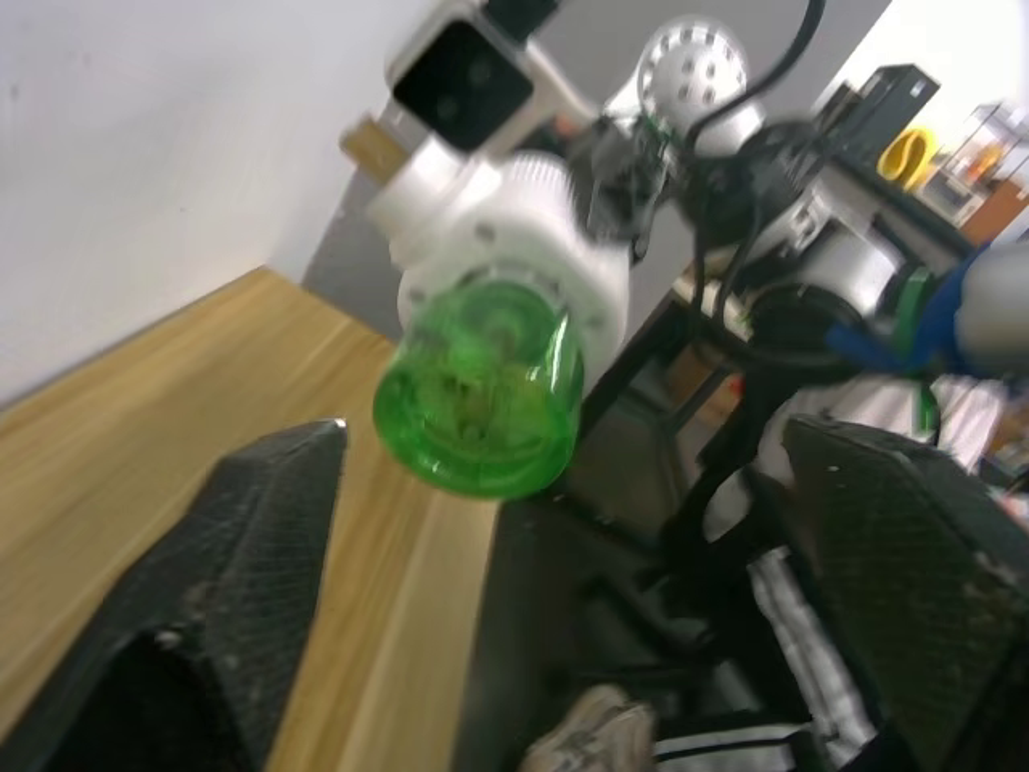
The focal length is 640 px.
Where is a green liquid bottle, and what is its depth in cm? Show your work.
Location: (479, 390)
Edges: (442, 486), (538, 295)
Apparent size = sqrt((538 - 442)^2 + (486 - 295)^2) = 214 px
True size: about 5.8 cm
Distance from the camera = focal length * true size / apparent size = 640 * 5.8 / 214 = 17.3 cm
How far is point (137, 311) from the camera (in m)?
0.387
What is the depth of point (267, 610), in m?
0.068
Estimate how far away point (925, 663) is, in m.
0.068
